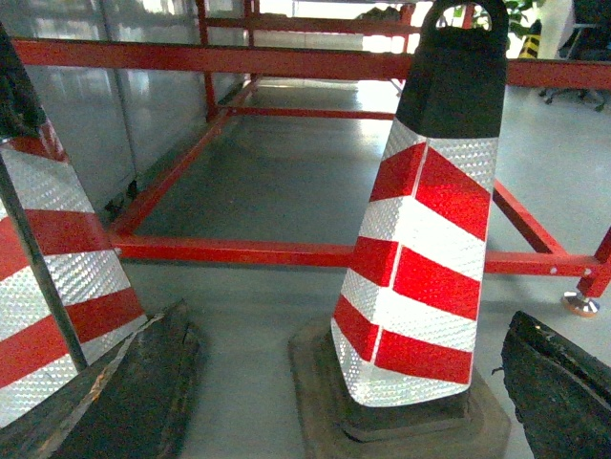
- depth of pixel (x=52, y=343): 19 inches
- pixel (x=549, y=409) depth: 3 inches
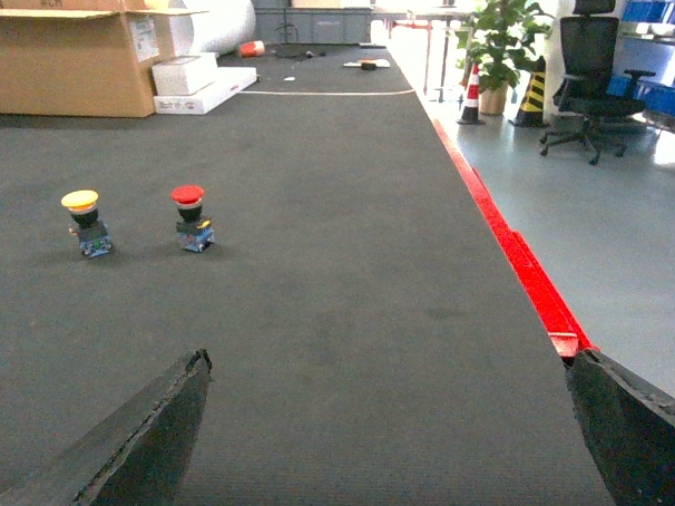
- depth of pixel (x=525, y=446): 13 inches
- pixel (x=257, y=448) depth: 13 inches
